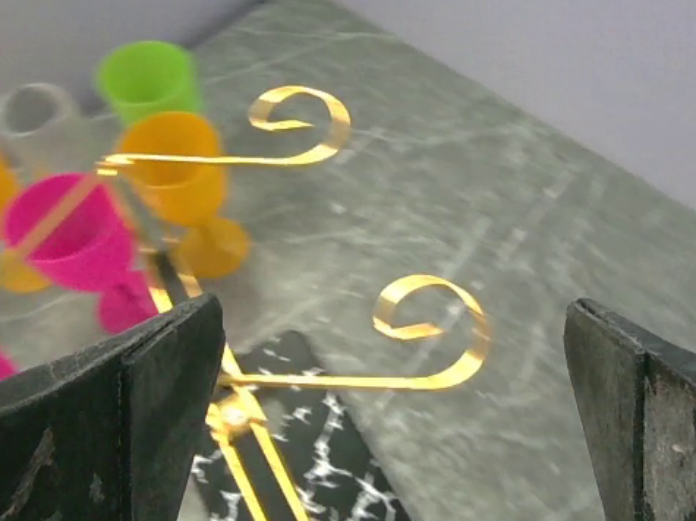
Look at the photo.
The left-right offset of the gold curl hook at (484, 334) with respect to the end effector is 3 in to the right.
The gold curl hook at (484, 334) lies ahead of the gripper tips, along the gripper axis, by 8 in.
The arm's lateral step to align the jaws with the orange goblet at (185, 192) is 8 in to the left.
The camera sees the orange goblet at (185, 192) at a depth of 19 in.
